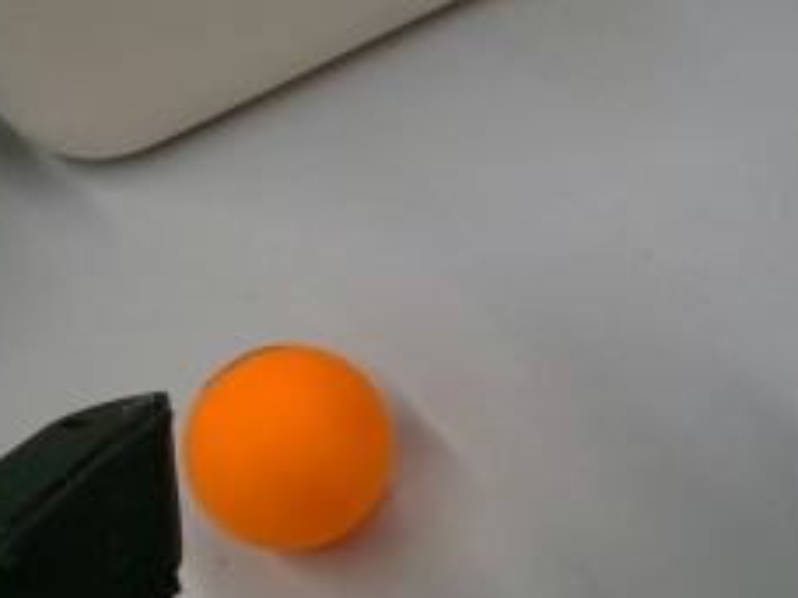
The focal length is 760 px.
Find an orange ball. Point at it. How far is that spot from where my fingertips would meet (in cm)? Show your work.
Where the fingertips would meet: at (531, 404), depth ≈ 11.2 cm
Orange ball: at (288, 435), depth ≈ 13.4 cm
Forward = object depth − fingertip depth = 13.4 − 11.2 = 2.2 cm
Right of the fingertips ≈ -4.1 cm
Down from the fingertips ≈ 0.7 cm
Distance = √(forward² + right² + down²) = √(2.2² + (-4.1)² + 0.7²) = 4.7 cm
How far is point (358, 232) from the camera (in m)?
0.213
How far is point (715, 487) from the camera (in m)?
0.159
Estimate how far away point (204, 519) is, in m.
0.165
